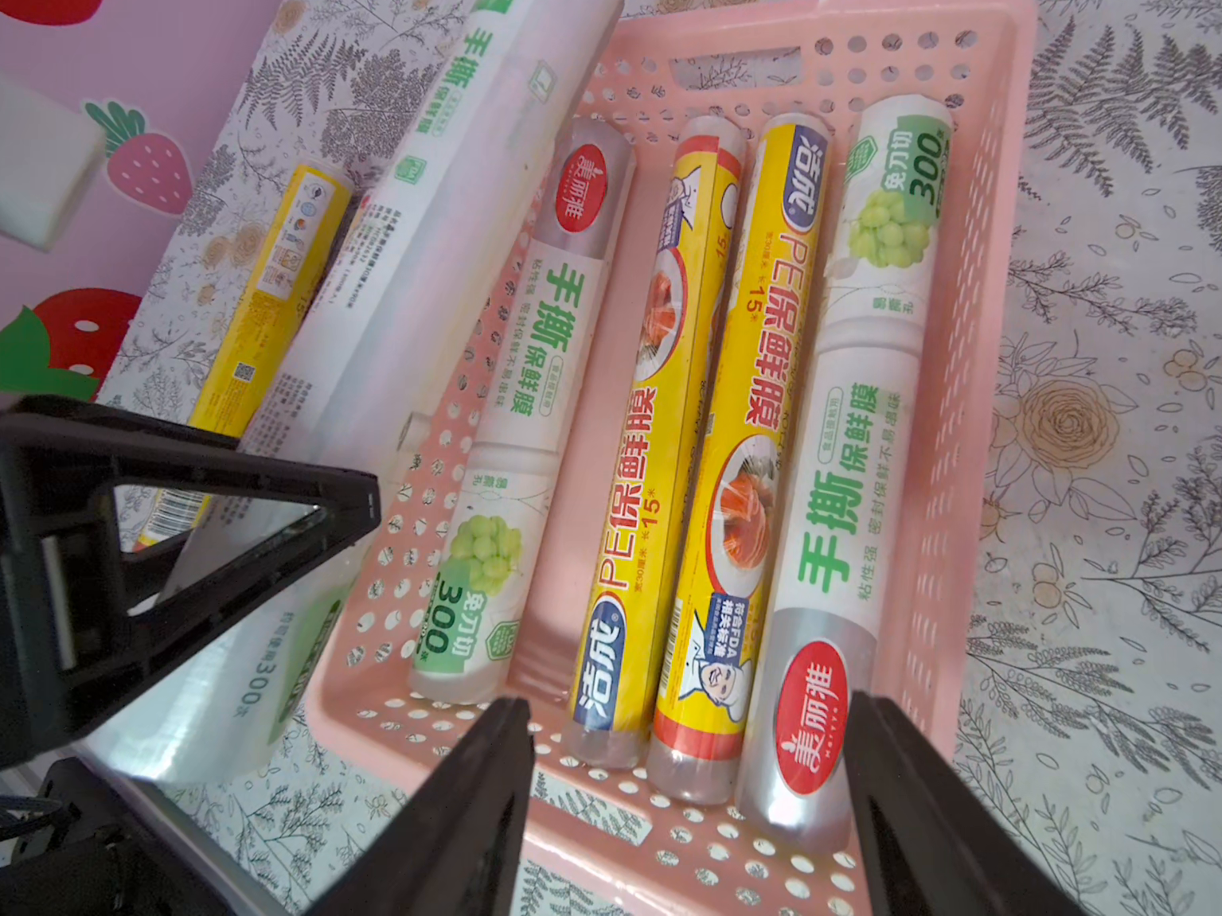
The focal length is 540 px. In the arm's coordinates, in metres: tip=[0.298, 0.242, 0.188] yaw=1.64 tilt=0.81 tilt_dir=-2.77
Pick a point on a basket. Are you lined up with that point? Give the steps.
Basket: at (939, 42)
Spot straight below the gripper: (782, 666)
Offset right in the picture ≈ 0.084 m
Offset up in the picture ≈ 0.240 m
Picture right, in the arm's axes = (cos(yaw), sin(yaw)) = (cos(1.64), sin(1.64)) = (-0.069, 0.998)
Picture up, in the arm's axes = (-sin(yaw), cos(yaw)) = (-0.998, -0.069)
Move = offset right · picture right + offset up · picture up = 0.084 · (-0.069, 0.998) + 0.240 · (-0.998, -0.069) = (-0.245, 0.067) m
Target = tip + move = (0.298, 0.242) + (-0.245, 0.067) = (0.053, 0.309) m
Length of the move = √((-0.245)² + 0.067²) = 0.254 m
Lined up (within 0.02 m)? 0.254 ≥ 0.02, so no
